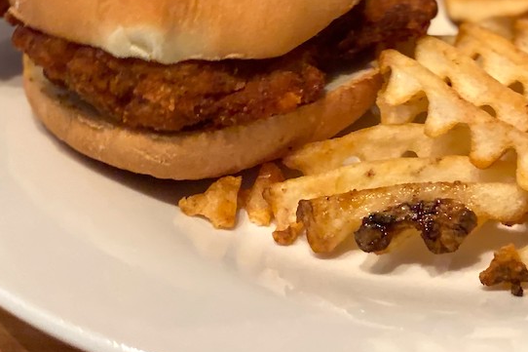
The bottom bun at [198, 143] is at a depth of 15.4 in.
